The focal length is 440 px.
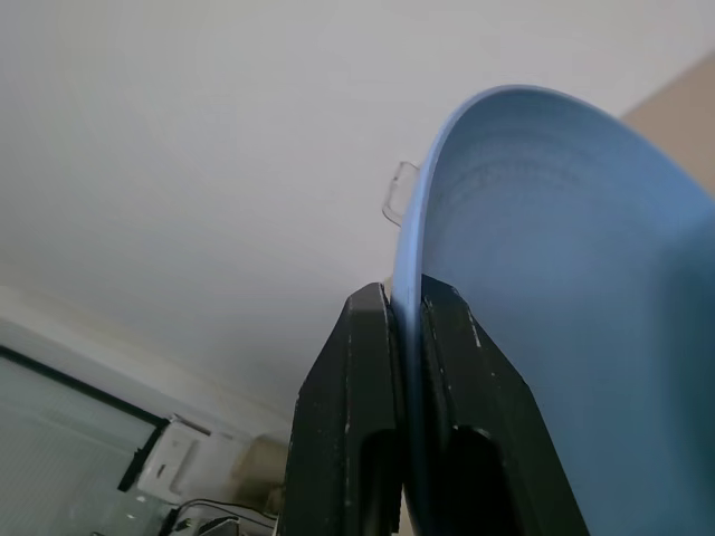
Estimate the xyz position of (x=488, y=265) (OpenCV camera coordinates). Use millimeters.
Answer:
(43, 0, 137)

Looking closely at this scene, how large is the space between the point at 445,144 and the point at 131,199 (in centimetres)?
93.7

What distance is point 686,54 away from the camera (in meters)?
0.443

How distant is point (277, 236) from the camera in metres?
0.864

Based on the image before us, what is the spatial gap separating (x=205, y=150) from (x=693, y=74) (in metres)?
0.677

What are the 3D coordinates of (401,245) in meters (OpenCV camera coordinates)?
(0.010, -0.004, 0.085)

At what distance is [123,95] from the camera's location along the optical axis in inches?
29.10

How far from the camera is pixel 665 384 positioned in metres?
0.155

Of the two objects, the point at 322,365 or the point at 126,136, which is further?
the point at 126,136

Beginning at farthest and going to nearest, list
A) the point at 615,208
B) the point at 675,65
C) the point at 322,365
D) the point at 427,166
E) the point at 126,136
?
1. the point at 126,136
2. the point at 675,65
3. the point at 615,208
4. the point at 427,166
5. the point at 322,365

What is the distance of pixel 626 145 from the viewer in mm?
165

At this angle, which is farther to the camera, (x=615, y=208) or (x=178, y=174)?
(x=178, y=174)

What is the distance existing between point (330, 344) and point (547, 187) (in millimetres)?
118

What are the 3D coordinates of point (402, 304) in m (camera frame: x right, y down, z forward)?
(0.009, 0.007, 0.078)

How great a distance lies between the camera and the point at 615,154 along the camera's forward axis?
16.6 centimetres

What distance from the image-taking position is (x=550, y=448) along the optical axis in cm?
5.9

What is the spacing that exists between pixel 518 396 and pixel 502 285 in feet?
0.261

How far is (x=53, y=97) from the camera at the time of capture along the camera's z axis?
2.538ft

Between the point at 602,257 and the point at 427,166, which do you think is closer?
the point at 427,166

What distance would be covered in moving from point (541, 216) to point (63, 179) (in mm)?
1042

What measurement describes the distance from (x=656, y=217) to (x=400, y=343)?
0.154 metres

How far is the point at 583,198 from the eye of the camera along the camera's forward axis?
6.47 inches

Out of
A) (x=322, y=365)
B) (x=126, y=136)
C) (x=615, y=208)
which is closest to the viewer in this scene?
(x=322, y=365)
